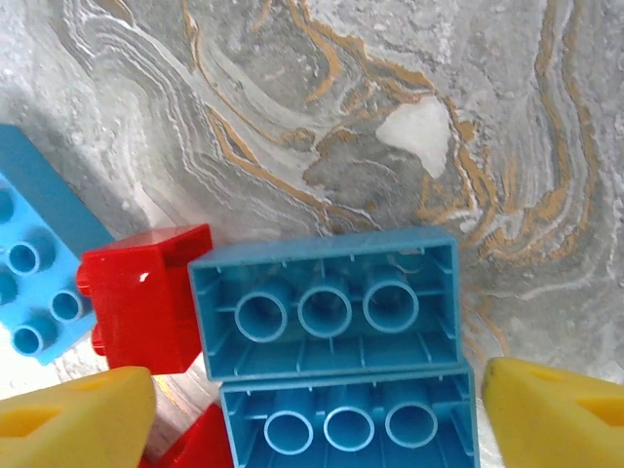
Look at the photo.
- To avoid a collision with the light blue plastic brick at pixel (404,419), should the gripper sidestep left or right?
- Left
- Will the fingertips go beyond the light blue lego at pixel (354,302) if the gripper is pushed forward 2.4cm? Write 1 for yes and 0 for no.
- 1
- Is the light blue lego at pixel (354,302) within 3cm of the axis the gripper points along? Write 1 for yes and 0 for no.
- 1
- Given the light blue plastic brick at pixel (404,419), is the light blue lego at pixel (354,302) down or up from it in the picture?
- Up
